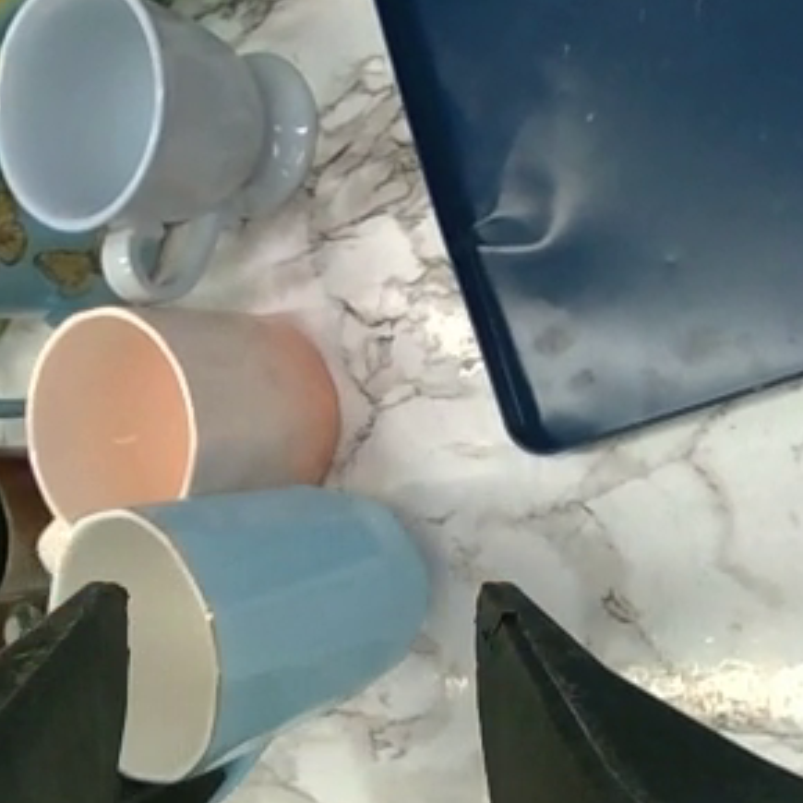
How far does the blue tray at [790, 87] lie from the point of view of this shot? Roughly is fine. Approximately 32 cm.
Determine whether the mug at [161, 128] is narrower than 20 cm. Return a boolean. True
